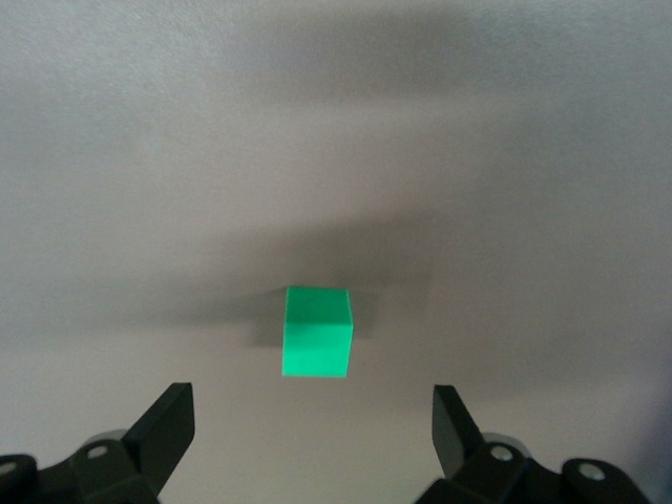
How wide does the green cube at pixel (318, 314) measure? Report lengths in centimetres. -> 3.0 centimetres
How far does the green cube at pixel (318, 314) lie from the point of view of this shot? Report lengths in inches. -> 7.2 inches
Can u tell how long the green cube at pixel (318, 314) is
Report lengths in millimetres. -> 42 millimetres
